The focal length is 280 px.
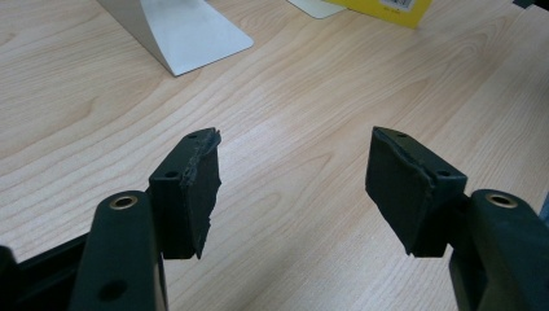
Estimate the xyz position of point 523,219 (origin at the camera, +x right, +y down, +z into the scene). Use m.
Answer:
(0.056, 0.014, 0.062)

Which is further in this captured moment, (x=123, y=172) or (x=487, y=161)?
(x=487, y=161)

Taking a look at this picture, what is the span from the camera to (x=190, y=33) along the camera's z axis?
9.64 inches

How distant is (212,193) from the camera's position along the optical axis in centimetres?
10.0

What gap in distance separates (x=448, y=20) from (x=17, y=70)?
43.9 centimetres

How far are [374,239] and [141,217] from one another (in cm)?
13.4

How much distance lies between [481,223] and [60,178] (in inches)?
7.35

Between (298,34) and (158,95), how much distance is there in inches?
5.91

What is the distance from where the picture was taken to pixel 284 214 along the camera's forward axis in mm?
160

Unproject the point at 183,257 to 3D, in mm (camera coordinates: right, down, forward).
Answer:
(-26, 30, 81)

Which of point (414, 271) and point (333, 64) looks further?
point (333, 64)

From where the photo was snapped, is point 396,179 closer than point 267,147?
Yes

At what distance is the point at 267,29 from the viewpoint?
27.0 centimetres

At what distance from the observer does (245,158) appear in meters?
0.179

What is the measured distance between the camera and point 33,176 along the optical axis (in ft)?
0.493

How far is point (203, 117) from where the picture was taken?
193 mm

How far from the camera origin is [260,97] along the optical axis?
0.699 feet

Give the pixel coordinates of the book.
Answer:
(387, 9)
